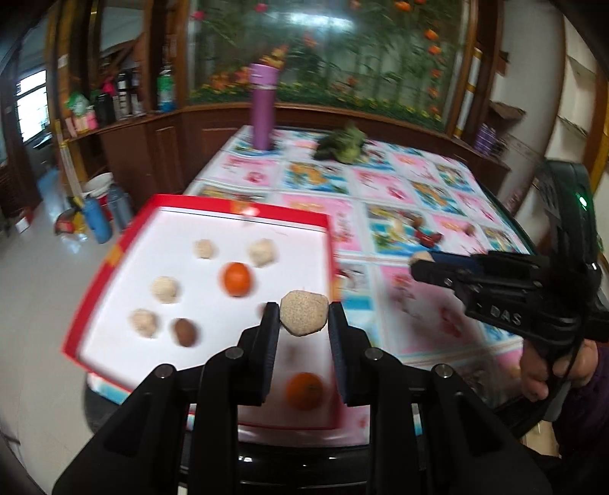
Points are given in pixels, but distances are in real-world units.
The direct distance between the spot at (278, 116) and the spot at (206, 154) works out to 509 mm.
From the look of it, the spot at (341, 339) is 91 mm from the camera.
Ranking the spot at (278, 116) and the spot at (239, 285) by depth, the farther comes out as the spot at (278, 116).
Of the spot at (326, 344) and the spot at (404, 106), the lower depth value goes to the spot at (326, 344).
